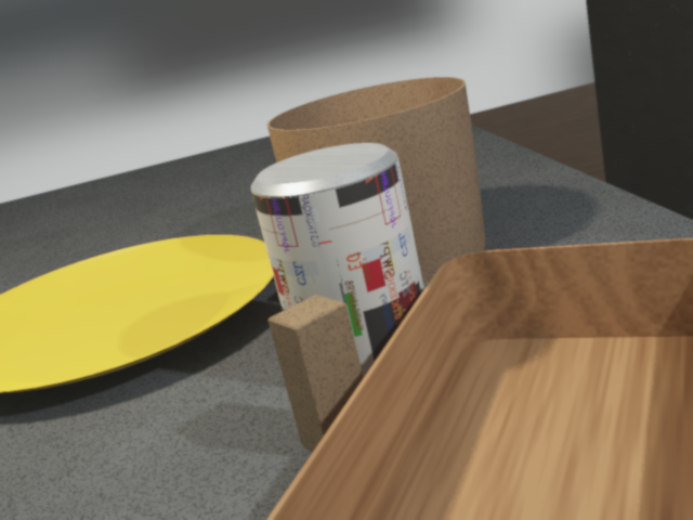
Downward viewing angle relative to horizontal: 19°
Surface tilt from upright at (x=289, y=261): 0°
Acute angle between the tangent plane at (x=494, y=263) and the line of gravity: 0°
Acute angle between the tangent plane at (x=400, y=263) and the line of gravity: 0°
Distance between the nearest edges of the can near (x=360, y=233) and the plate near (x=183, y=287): 5.4 cm
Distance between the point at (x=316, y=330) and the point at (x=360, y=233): 5.9 cm
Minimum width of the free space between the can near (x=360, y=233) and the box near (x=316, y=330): 2.1 cm
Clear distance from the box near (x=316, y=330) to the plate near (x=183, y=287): 12.0 cm
